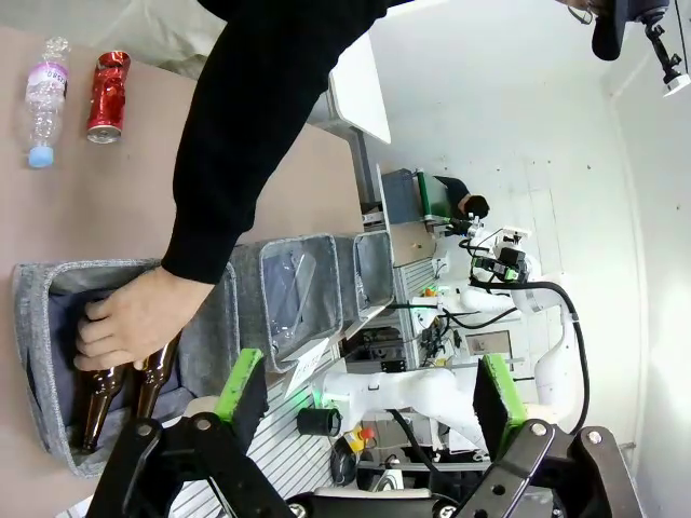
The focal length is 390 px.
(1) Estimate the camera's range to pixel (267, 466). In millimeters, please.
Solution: 885 mm.
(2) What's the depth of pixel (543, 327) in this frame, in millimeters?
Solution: That's 3236 mm.
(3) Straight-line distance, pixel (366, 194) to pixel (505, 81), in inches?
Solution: approx 66.6 in
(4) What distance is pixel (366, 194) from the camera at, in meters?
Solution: 3.330 m or so.
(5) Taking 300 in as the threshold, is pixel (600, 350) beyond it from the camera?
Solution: No
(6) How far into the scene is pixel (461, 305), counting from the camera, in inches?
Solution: Its depth is about 82.5 in.
